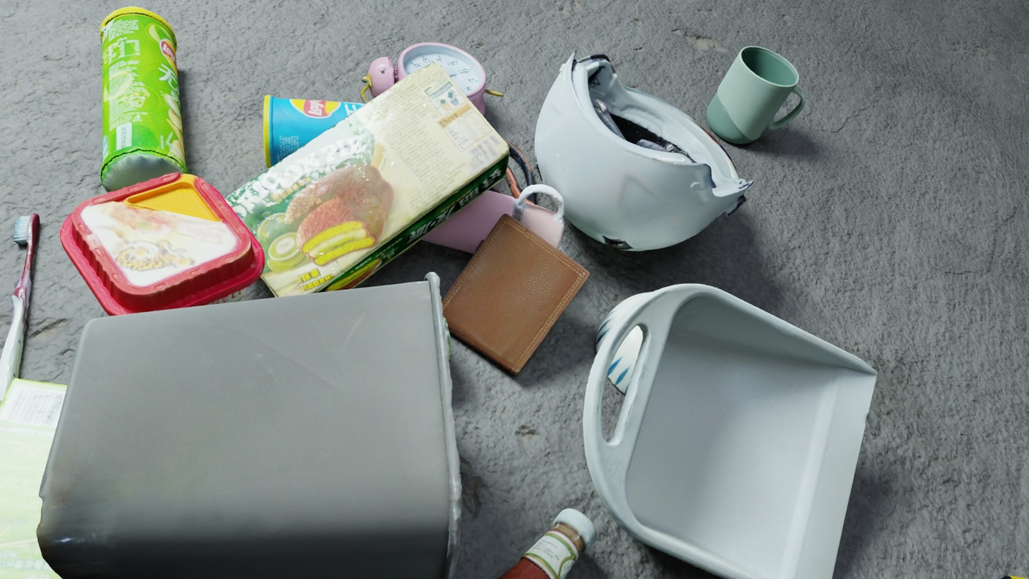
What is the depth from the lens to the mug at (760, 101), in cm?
98.8
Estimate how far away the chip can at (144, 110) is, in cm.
70.6
